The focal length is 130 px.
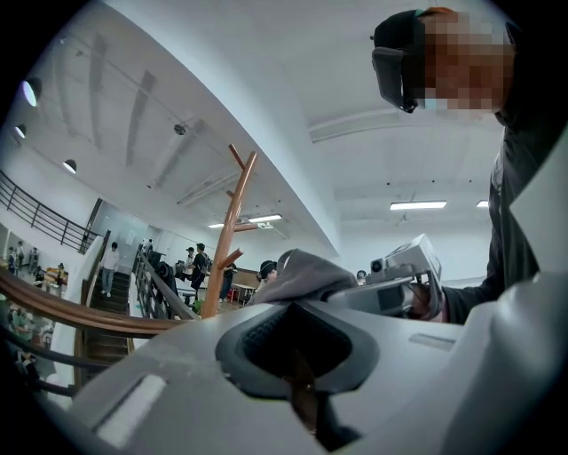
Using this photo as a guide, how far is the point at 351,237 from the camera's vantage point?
3.825 meters

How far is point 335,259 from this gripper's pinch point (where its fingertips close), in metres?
4.026

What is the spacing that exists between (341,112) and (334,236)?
240.4 centimetres

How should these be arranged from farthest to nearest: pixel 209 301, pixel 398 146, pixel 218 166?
pixel 218 166 > pixel 398 146 > pixel 209 301

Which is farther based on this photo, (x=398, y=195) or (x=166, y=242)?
(x=166, y=242)

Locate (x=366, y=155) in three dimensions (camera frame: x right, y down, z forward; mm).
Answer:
(1496, -1365, 2085)

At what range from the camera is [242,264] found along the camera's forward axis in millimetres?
5454

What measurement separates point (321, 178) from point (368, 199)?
146.4cm

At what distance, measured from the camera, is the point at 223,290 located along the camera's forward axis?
4.639 meters

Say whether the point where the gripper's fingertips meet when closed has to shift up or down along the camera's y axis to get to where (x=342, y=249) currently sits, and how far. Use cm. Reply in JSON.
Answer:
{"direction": "down", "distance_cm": 54.5}

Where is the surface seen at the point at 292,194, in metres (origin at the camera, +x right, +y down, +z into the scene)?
(0.064, -0.369, 1.370)

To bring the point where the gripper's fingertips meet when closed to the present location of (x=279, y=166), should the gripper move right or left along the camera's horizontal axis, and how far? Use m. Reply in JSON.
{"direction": "left", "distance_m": 0.071}

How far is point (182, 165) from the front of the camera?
2.987 metres

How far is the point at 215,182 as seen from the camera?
3.344m

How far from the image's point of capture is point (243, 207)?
14.891ft

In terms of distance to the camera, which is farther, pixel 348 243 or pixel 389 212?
pixel 348 243

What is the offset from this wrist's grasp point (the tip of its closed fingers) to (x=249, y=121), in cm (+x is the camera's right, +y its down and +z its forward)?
(-27.5, -84.6, 69.7)

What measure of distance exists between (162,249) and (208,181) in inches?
147.81

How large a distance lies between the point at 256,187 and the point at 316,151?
1.828 meters

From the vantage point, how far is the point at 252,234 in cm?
577.3

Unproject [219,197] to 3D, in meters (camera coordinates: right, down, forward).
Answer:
(-2.218, -1.055, 4.125)

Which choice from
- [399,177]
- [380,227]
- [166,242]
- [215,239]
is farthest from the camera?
[215,239]

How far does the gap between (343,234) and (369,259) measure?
1.070 metres

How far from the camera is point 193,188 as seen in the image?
387.6cm

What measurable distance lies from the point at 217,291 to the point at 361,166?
299.0cm

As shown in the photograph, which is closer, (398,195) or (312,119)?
(312,119)

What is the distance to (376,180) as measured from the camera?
99.62 inches
